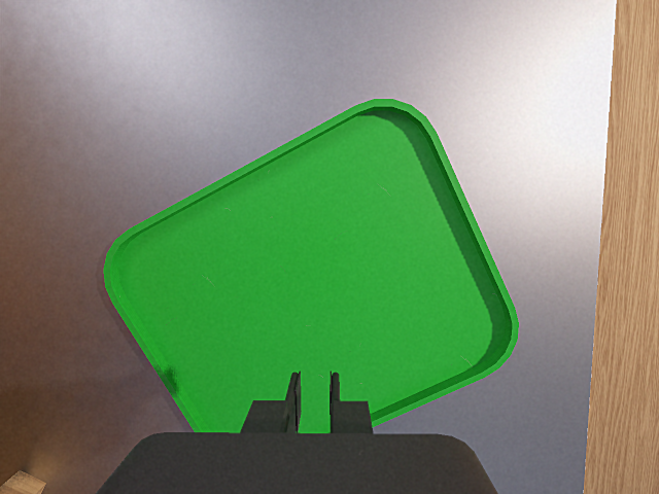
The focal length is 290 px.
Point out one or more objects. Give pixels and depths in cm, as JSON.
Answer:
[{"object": "tray", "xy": [318, 278], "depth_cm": 26.1}]

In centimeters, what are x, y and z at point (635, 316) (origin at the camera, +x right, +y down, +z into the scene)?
(111.1, 25.2, 106.7)

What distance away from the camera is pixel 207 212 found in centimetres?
25.4

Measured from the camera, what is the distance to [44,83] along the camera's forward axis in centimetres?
24.4

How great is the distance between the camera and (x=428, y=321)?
265mm

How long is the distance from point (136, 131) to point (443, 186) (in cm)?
26.3

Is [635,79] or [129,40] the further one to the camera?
[635,79]

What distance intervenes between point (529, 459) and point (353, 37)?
1.367 feet

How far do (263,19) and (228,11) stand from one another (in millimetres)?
28

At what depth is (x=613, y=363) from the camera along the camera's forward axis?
3.589 ft

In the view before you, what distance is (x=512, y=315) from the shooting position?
0.252 m

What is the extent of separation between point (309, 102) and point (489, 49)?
5.88 inches

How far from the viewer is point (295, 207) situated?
252 millimetres

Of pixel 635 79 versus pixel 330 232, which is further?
pixel 635 79

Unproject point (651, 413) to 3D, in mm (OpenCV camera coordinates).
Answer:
(1225, 633, 1120)

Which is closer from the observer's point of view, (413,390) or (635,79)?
(413,390)

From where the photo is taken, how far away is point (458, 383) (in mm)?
262

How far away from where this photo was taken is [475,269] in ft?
0.843
